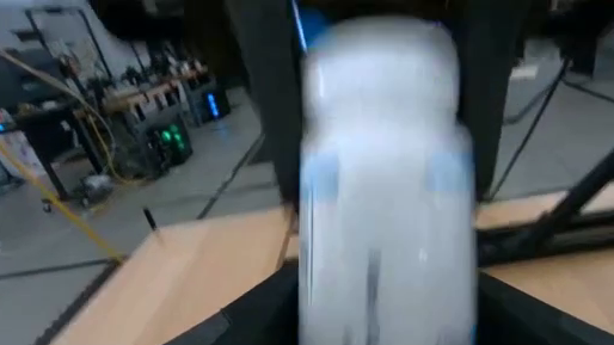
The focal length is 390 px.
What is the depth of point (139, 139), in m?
4.202
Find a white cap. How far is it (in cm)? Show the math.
Position in the image: (380, 60)
Edges: (305, 67), (458, 64)
Apparent size = √((458 − 305)² + (67 − 64)²) = 153 px
Real size ≈ 3.4 cm
Depth = focal length × real size ÷ apparent size = 390 × 3.4 ÷ 153 = 8.7 cm
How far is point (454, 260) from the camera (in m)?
0.070
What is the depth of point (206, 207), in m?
3.178
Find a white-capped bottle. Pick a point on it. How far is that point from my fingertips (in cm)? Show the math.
Where the fingertips would meet: at (375, 287), depth ≈ 11.0 cm
White-capped bottle: at (386, 204), depth ≈ 7.0 cm
Ahead = object depth − fingertip depth = 7.0 − 11.0 = -4.0 cm
Right of the fingertips ≈ -0.2 cm
Down from the fingertips ≈ -2.2 cm
Straight-line distance = √(ahead² + right² + down²) = √((-4.0)² + (-0.2)² + (-2.2)²) = 4.6 cm
